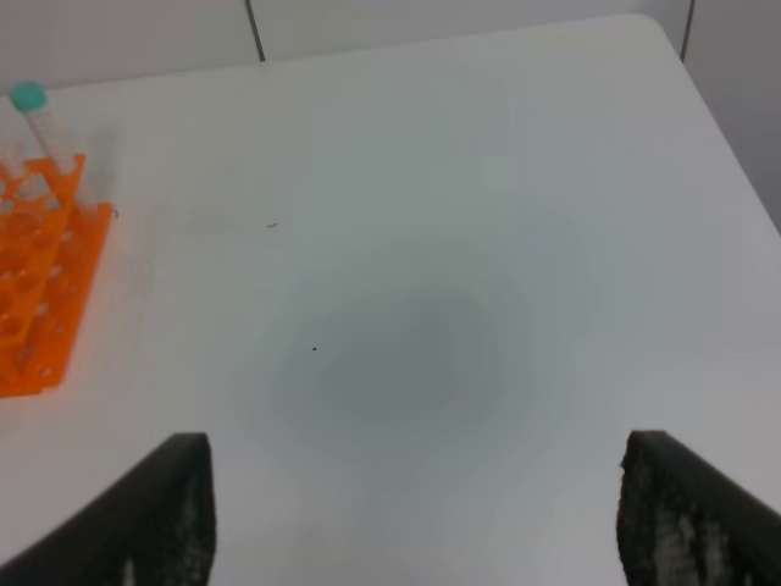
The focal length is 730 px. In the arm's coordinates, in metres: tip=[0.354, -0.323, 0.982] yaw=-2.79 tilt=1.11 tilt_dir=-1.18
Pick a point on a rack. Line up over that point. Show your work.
Rack: pixel (37, 281)
Where the gripper would land: below the image
Error right in the image ~ -0.237 m
Error up in the image ~ 0.255 m
Image right, in the arm's axes = (cos(yaw), sin(yaw)) = (cos(-2.79), sin(-2.79)) = (-0.939, -0.344)
Image up, in the arm's axes = (-sin(yaw), cos(yaw)) = (0.344, -0.939)
Move = error right * image right + error up * image up = -0.237 * (-0.939, -0.344) + 0.255 * (0.344, -0.939) = (0.310, -0.158) m
Goal = tip + move = (0.354, -0.323) + (0.310, -0.158) = (0.664, -0.481) m
Distance to move = sqrt(0.310**2 + (-0.158)**2) = 0.348 m
Lined up to begin with (within 0.02 m)? 0.348 >= 0.02, so no
